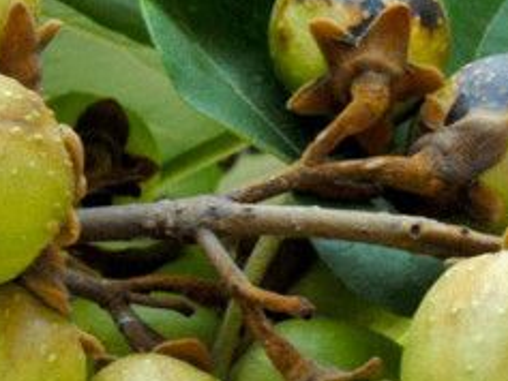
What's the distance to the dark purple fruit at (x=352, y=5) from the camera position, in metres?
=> 0.303
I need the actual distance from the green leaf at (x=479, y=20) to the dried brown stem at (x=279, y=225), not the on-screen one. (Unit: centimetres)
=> 8.2
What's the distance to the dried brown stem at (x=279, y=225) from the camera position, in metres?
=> 0.283
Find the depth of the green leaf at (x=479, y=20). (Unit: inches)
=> 13.8
